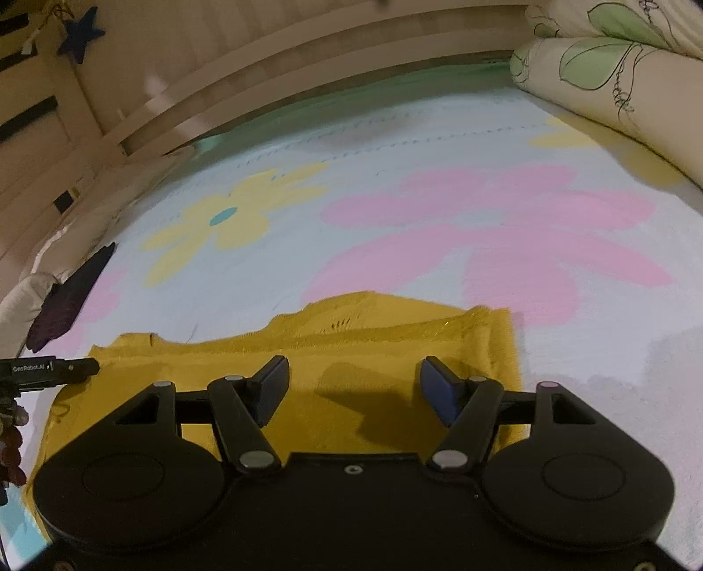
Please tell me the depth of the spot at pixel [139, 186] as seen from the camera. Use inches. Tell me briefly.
Measured from the camera, the spot at pixel [139, 186] is 29.7 in away.
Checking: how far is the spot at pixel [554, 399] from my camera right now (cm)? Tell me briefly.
From where the picture was taken, the spot at pixel [554, 399] is about 7.8 cm away.
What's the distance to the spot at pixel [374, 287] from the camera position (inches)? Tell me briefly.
The spot at pixel [374, 287] is at a depth of 8.7 in.
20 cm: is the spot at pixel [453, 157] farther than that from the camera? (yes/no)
yes
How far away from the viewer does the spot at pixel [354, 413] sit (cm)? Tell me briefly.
Seen from the camera, the spot at pixel [354, 413] lies at a depth of 13.8 cm.
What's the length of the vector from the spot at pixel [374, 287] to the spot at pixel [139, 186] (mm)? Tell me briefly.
The distance from the spot at pixel [374, 287] to the spot at pixel [139, 186] is 874 mm.
